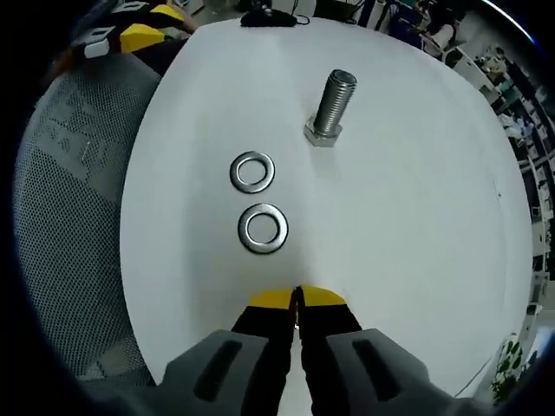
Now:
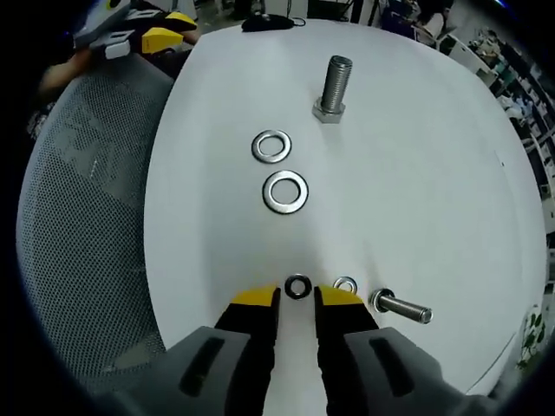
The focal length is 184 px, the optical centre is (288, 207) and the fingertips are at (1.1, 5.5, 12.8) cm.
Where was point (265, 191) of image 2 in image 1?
[241, 227]
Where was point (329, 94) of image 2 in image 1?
[325, 116]
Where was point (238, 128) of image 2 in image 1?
[220, 144]
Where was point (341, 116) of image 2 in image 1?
[335, 140]
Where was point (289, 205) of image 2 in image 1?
[266, 245]
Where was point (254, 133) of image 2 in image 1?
[235, 154]
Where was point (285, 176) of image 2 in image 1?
[264, 210]
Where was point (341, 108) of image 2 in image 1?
[336, 131]
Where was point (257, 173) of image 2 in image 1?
[234, 202]
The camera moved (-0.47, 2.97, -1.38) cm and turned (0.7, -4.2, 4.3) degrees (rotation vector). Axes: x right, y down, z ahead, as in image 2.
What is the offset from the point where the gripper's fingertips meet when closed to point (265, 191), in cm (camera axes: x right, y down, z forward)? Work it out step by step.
Match in image 1: (241, 227)
Lens distortion: small
With the camera's turn undone = (241, 227) rotated by (-0.7, 4.2, -4.3) degrees = (257, 232)
Parallax in y = 232 - 191 = 41 px
Pixels from centre = 232 - 207 = 25 px
Depth = (focal length · move down - pixels from centre · move ahead) / parallax = (184 · 2.97 - 25 · (-1.38)) / 41 = (546.48 - (-34.5)) / 41 = 580.98 / 41 = 14.2 cm
Right of the camera = (x - centre x) · depth / focal length = (265 - 288) · 14.2 / 184 = -1.8 cm
Down from the camera = (y - centre y) · depth / focal length = (191 - 207) · 14.2 / 184 = -1.2 cm
From the fingertips = (right, down, depth) - fingertips = (-1.8, -1.2, 14.2) - (1.1, 5.5, 12.8) = (-2.9, -6.7, 1.4) cm
Between the fingers? no
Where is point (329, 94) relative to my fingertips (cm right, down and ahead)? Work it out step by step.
Match in image 1: (325, 116)
Lens distortion: too large to triangulate
Depth by eye ≈ 13.7 cm
Right of the camera ≈ 3.6 cm
Down from the camera ≈ -9.9 cm
From the fingertips = (right, down, depth) - fingertips = (3.6, -9.9, 13.7) - (1.1, 5.5, 12.8) = (2.5, -15.4, 0.9) cm
Between the fingers? no
